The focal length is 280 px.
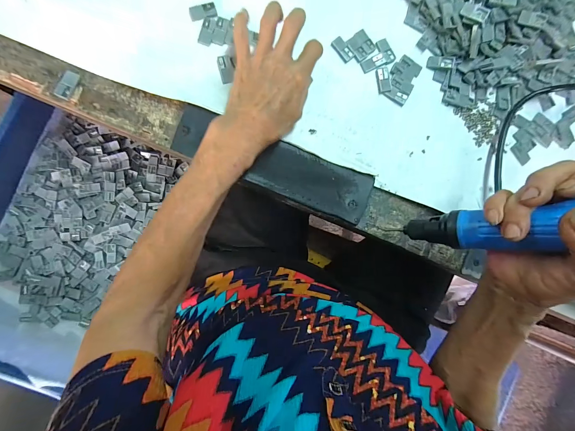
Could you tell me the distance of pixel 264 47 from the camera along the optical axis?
0.844 feet

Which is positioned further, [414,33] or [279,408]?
[414,33]

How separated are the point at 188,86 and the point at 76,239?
12.02 inches

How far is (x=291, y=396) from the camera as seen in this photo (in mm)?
209

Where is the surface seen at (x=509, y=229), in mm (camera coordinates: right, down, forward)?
(155, 10, 194)

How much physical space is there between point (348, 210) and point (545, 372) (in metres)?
1.416

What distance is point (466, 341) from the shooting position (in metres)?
0.273

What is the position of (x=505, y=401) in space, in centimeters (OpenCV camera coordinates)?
(77.6, 66.2, 99.0)

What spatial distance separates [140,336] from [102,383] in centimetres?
4.3

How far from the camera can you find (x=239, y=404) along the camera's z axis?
0.202 m

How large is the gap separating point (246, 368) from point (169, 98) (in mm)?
269

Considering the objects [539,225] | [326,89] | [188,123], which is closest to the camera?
[539,225]

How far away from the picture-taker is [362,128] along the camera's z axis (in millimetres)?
321

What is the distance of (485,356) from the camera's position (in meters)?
0.262

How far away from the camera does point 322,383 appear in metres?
0.232

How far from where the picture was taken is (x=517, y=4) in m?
0.315

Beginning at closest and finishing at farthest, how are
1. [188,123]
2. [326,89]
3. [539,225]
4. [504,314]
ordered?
[539,225], [504,314], [188,123], [326,89]

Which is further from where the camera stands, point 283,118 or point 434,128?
point 434,128

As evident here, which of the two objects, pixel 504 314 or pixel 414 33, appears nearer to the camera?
pixel 504 314

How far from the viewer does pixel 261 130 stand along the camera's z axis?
0.252m

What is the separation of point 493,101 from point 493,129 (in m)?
0.035

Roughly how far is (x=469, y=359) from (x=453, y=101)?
28.7 cm

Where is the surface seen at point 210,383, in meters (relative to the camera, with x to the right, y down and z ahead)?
(-0.053, 0.115, 0.191)
